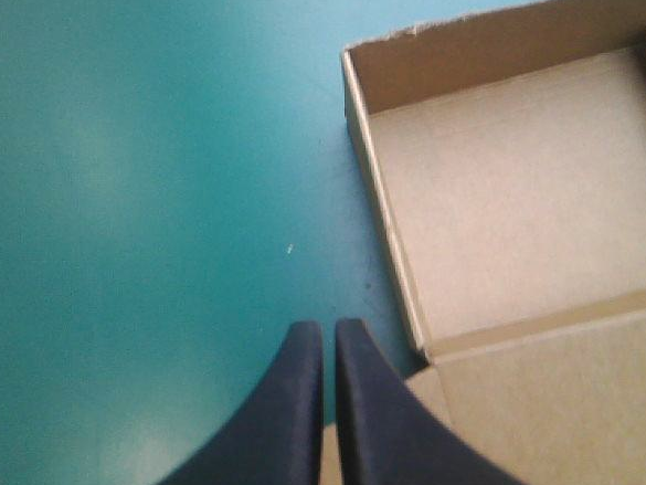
Point to the tray, then give the depth in inches. If it isn't there, say "unknown". Answer: 526,199, 15.0 inches
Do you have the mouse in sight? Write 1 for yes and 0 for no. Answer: 0
